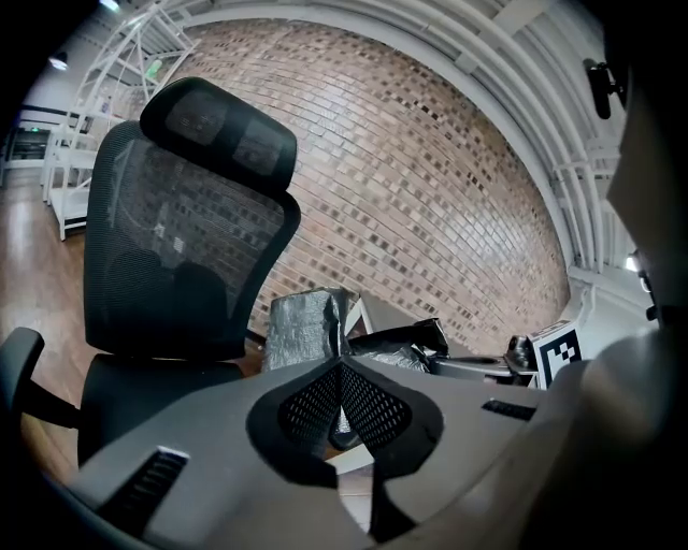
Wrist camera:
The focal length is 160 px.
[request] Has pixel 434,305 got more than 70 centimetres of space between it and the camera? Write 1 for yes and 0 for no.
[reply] 1
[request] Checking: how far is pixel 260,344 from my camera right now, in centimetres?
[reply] The camera is 105.6 centimetres from pixel 260,344.
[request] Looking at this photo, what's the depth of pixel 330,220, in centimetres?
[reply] That's 87.0 centimetres.
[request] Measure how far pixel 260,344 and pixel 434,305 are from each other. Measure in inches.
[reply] Around 50.6 inches, point to point.
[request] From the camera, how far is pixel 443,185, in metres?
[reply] 0.836 metres, roughly.
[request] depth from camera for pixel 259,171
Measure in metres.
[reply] It's roughly 0.298 metres from the lens.
